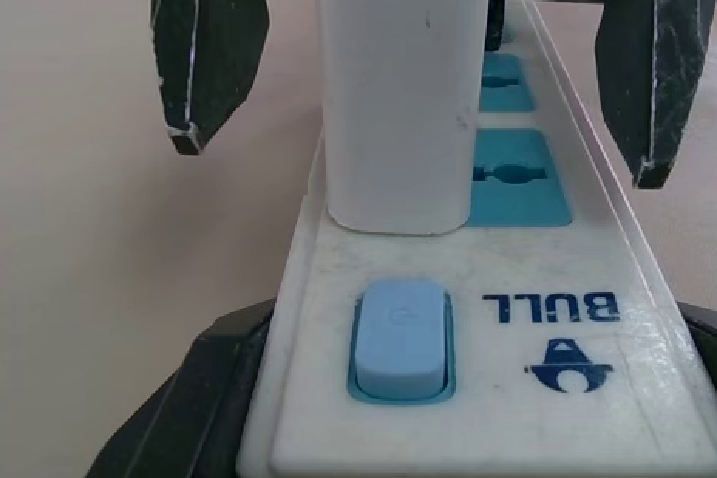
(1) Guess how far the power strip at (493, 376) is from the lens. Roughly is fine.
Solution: Approx. 7 cm.
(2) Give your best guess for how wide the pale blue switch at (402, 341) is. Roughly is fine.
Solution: Approx. 1 cm.
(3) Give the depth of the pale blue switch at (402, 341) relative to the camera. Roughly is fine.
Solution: Approx. 7 cm.
